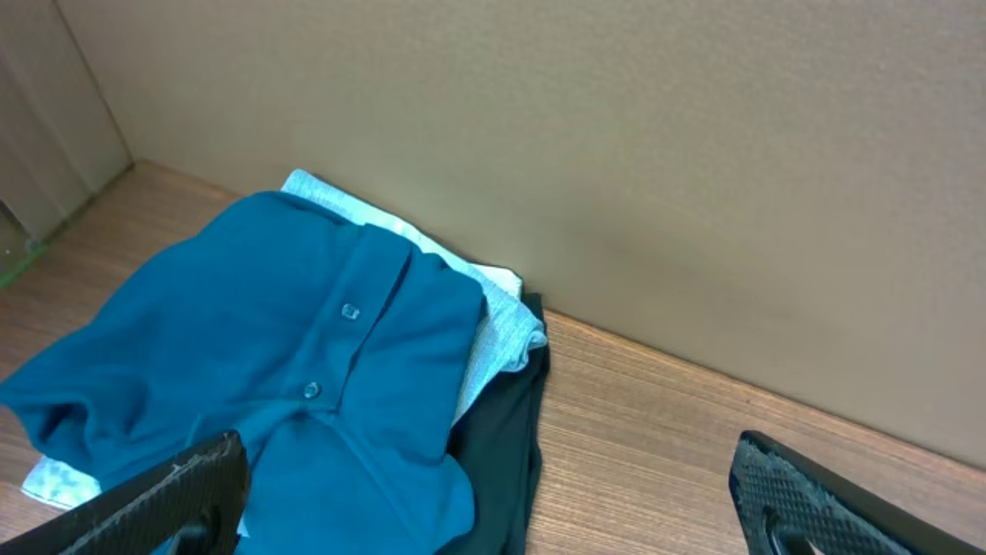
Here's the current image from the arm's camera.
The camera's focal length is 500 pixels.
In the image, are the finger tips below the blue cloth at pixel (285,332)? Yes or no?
Yes.
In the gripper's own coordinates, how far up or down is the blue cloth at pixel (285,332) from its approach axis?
Move the gripper 9.4 centimeters down.
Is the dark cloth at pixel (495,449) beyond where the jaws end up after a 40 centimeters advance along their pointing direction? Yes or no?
No.
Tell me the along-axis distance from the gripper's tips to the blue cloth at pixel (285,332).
Approximately 19.3 centimeters.
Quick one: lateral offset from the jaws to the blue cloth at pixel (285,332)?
Around 12.9 centimeters to the left.
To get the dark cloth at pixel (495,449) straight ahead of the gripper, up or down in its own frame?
The gripper should go down.
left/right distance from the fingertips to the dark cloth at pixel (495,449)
From here, 0.2 centimeters to the right.
